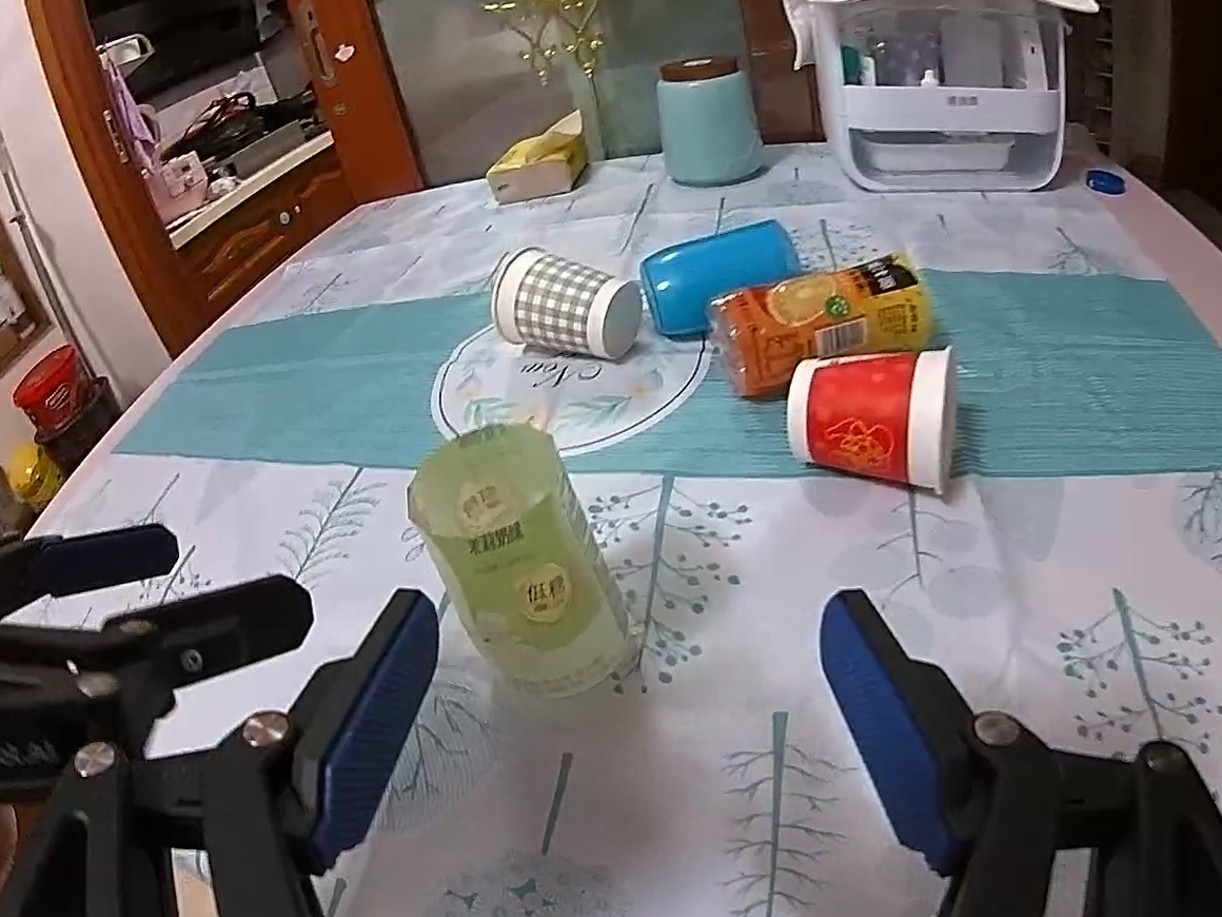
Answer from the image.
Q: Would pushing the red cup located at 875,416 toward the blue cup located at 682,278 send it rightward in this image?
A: No.
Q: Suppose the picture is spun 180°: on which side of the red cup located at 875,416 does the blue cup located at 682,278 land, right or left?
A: Right.
